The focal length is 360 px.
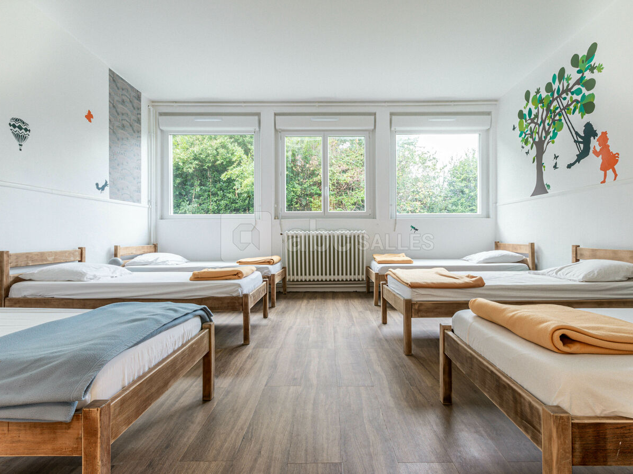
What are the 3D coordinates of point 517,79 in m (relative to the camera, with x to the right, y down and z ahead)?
(2.41, -1.89, 4.19)

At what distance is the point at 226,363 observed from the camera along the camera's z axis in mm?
2279

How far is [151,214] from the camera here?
4.91 meters

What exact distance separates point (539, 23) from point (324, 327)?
10.7 ft

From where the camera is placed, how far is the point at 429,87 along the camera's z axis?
14.3 feet

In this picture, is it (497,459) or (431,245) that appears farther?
(431,245)

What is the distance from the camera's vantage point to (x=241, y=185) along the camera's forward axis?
16.6ft

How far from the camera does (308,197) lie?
5072mm

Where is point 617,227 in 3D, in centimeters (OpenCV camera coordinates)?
(241, -7, 276)

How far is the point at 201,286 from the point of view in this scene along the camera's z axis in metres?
2.70

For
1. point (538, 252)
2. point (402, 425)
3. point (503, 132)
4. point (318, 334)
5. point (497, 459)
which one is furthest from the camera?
point (503, 132)

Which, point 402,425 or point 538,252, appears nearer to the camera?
point 402,425

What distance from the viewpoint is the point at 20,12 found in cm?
276

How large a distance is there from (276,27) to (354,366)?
2.87m

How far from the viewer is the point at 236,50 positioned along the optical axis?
3521 mm

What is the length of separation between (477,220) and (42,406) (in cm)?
497

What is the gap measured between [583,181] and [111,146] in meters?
4.76

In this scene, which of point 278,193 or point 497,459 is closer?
point 497,459

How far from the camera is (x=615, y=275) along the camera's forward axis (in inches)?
97.5

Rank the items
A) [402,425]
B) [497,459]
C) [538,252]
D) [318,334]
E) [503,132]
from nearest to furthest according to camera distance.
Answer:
[497,459] < [402,425] < [318,334] < [538,252] < [503,132]

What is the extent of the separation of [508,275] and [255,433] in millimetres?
2504

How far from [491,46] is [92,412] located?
4.09 m

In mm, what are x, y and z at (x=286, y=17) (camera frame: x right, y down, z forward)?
(-252, -1845, 2990)
